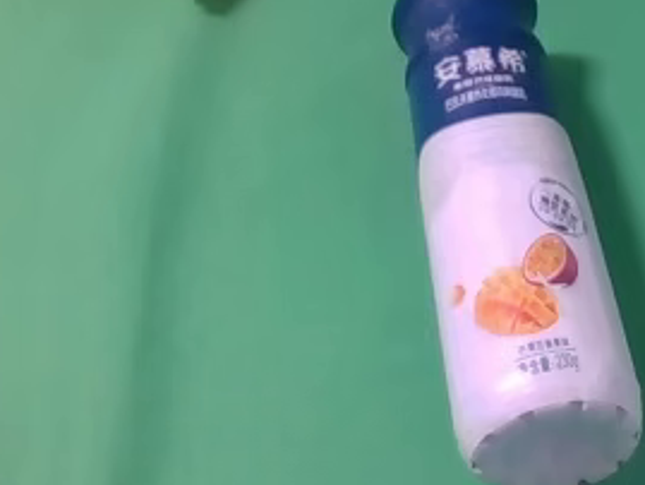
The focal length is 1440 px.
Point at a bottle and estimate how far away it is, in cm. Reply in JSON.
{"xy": [535, 358], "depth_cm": 37.8}
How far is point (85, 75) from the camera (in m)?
0.526
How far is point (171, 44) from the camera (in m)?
0.534
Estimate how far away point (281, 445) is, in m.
0.420
